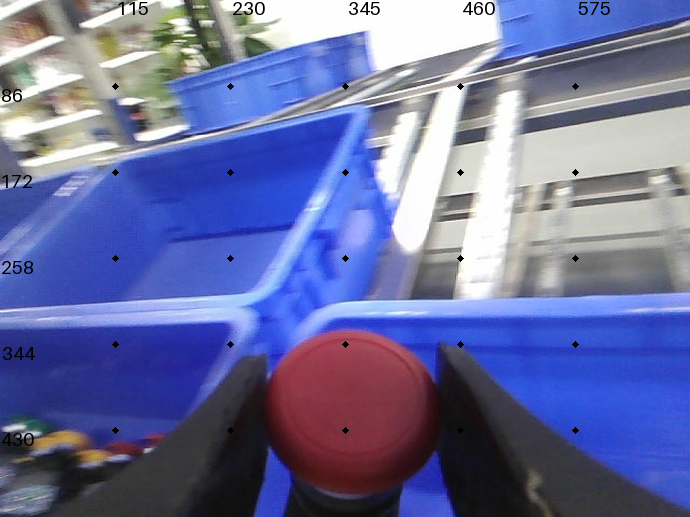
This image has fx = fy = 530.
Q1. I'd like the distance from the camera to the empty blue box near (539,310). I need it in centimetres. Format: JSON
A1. {"result_cm": 31.9}

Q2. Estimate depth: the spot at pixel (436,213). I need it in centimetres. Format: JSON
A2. {"result_cm": 74.6}

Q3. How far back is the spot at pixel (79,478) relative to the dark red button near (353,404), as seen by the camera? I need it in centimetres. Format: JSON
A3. {"result_cm": 43.2}

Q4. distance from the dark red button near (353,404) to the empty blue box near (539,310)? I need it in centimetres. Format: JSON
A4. {"result_cm": 25.1}

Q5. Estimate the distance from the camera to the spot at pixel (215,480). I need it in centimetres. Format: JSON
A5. {"result_cm": 7.4}

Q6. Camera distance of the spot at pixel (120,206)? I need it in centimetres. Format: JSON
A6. {"result_cm": 81.5}

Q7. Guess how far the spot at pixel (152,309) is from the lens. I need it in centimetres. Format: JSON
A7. {"result_cm": 46.8}

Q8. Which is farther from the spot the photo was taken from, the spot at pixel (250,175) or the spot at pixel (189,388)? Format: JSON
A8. {"result": "spot at pixel (250,175)"}

